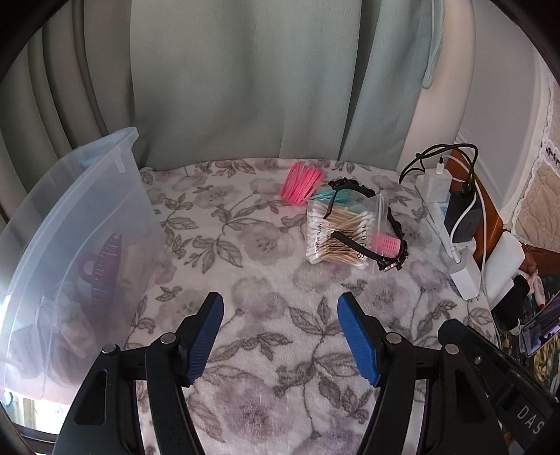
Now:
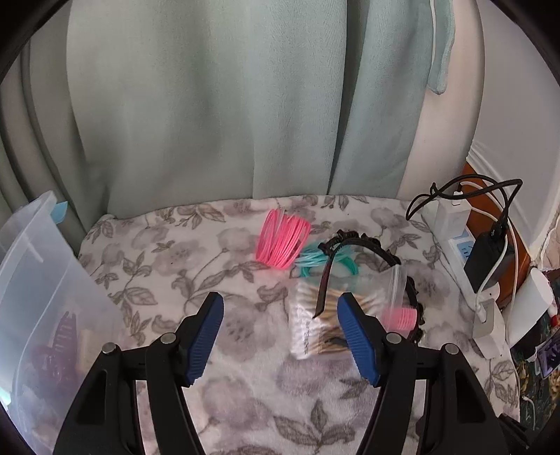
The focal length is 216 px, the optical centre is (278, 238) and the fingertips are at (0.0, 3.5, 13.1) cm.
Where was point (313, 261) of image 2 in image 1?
[324, 198]
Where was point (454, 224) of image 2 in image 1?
[437, 189]
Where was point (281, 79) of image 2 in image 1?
[308, 71]
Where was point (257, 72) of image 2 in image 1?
[291, 65]
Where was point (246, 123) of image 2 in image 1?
[279, 100]
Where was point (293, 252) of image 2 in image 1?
[309, 192]
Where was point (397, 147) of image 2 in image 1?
[395, 129]
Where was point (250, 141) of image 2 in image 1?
[281, 114]
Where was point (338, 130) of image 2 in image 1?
[348, 112]
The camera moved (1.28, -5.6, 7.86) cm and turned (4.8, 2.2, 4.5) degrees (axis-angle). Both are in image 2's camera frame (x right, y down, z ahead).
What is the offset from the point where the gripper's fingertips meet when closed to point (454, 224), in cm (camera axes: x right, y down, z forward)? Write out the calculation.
Same point in image 1: (437, 189)
Lens distortion: too large to triangulate
Depth by eye ≈ 20.3 cm
Right of the camera ≈ 22.0 cm
Down from the camera ≈ -1.8 cm
From the fingertips = (right, down, depth) − fingertips = (22.0, -1.8, 20.3) − (0.0, 3.5, 13.1) = (22.0, -5.3, 7.2) cm
Between the fingers? no
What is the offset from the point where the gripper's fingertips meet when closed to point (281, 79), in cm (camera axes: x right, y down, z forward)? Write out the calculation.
Same point in image 1: (308, 71)
Lens distortion: too large to triangulate
Depth by eye ≈ 17.1 cm
Right of the camera ≈ 0.3 cm
Down from the camera ≈ -15.8 cm
From the fingertips = (right, down, depth) − fingertips = (0.3, -15.8, 17.1) − (0.0, 3.5, 13.1) = (0.3, -19.3, 4.0) cm
Between the fingers? no
